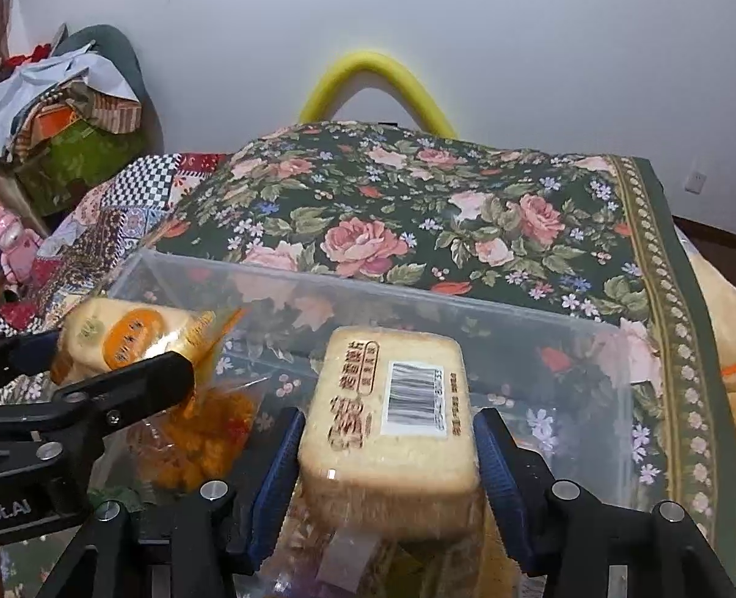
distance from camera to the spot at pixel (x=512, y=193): 342 mm.
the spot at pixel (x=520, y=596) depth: 78 mm.
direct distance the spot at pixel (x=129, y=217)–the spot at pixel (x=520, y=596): 883 mm.
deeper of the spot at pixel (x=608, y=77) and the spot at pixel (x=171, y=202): The spot at pixel (x=608, y=77).
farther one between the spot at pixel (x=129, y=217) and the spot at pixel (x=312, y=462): The spot at pixel (x=129, y=217).
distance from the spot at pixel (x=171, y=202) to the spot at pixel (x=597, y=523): 839 mm.
